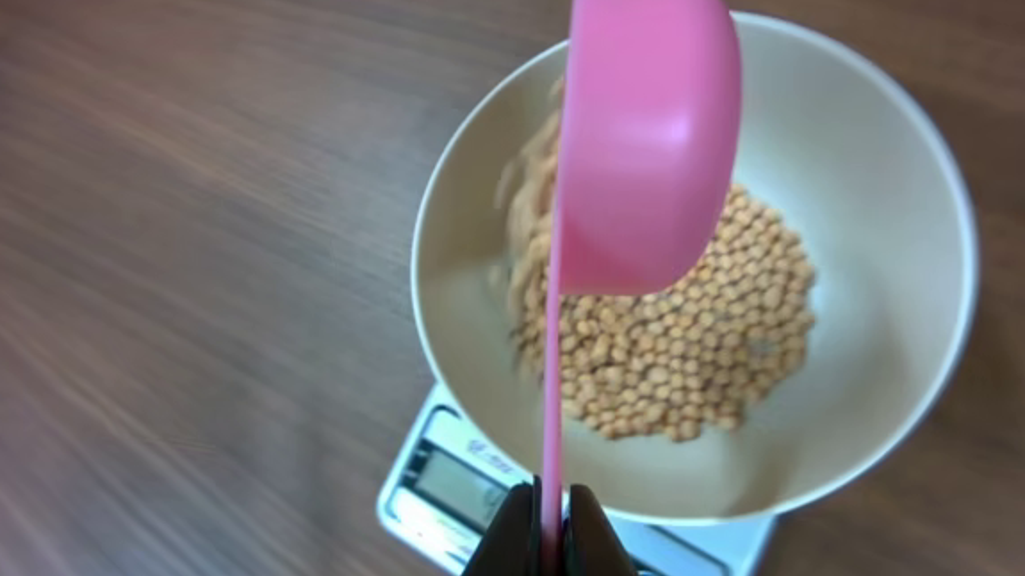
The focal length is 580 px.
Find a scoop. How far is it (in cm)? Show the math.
Location: (651, 107)
Endpoints: (560, 147), (731, 164)
Span in the image = √((731 − 560)² + (164 − 147)²) = 172 px
Real span ≈ 3.2 cm
Distance = focal length × real span / span in the image = 580 × 3.2 / 172 = 10.8 cm
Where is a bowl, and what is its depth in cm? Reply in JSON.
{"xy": [845, 161], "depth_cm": 20.1}
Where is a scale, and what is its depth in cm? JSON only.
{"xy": [453, 478], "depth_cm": 25.5}
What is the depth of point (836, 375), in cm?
20.1
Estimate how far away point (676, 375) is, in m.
0.221
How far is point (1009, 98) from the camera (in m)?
0.272
